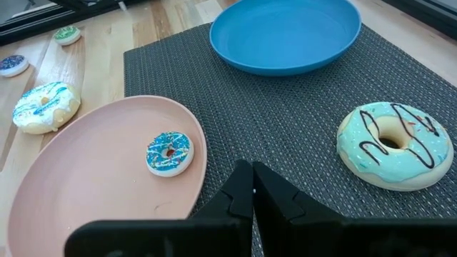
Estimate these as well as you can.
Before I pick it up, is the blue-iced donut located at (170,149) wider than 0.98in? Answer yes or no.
Yes
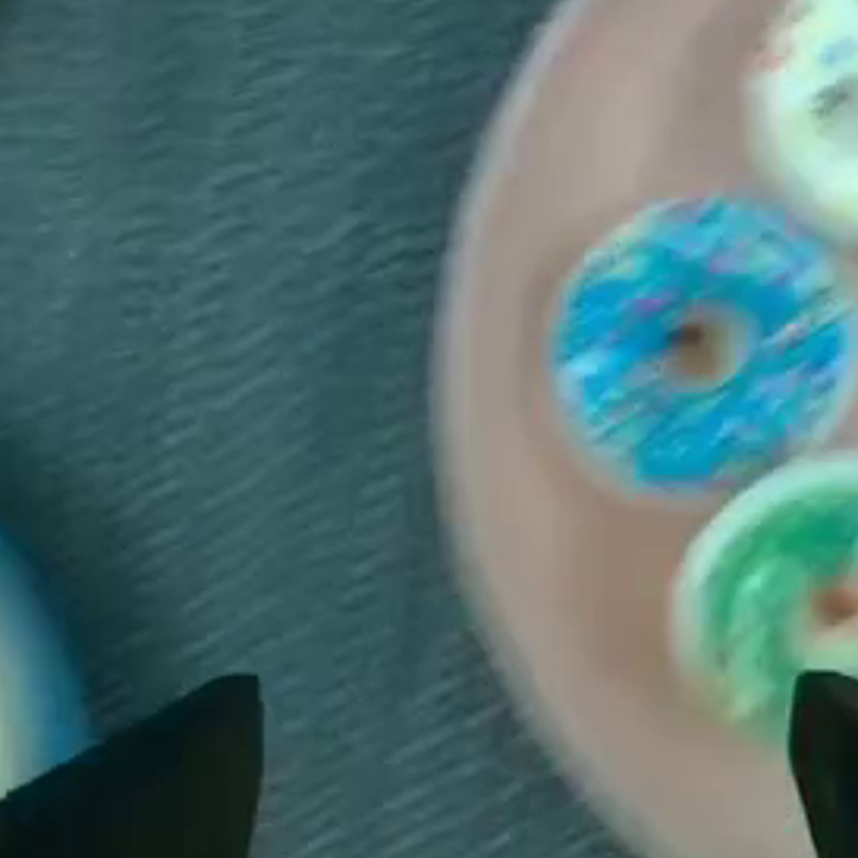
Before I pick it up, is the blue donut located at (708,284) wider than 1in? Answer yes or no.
Yes
